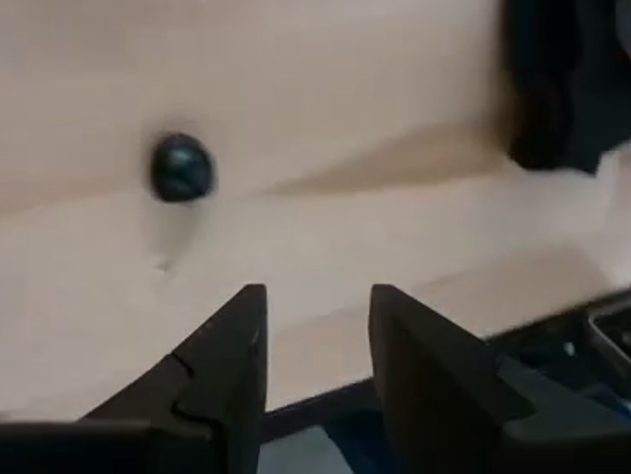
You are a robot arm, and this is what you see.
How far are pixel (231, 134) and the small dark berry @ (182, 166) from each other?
3.2 cm
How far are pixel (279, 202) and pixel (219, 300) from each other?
5.3 cm
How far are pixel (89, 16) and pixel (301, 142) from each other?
9.1 cm
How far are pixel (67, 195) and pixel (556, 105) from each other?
19.1 cm
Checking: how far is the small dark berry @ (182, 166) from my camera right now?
18.8 cm
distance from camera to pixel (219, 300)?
24.9 cm
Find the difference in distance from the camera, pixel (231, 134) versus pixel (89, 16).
3.7 cm
